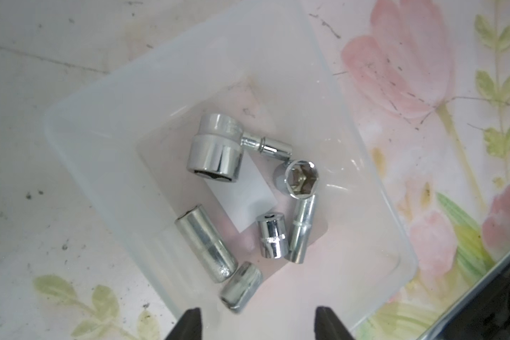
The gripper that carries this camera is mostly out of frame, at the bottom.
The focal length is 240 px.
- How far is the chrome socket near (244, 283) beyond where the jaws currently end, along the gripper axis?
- 5.0 cm
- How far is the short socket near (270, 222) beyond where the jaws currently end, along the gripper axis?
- 7.0 cm
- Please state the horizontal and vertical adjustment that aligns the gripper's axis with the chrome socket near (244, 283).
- 0.8 cm left; 3.4 cm down
